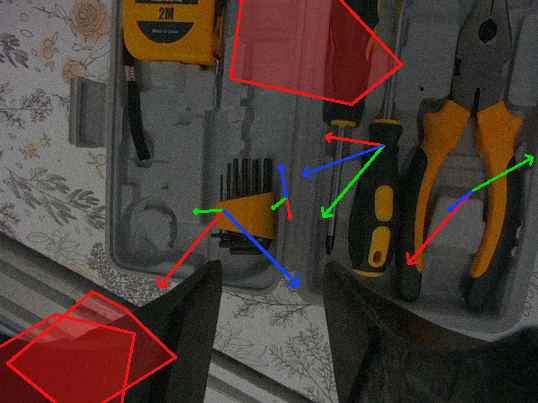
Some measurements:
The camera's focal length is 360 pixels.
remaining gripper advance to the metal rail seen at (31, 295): 6.0 cm.
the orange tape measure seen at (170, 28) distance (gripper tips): 15.8 cm.
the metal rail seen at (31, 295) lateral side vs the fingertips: Left.
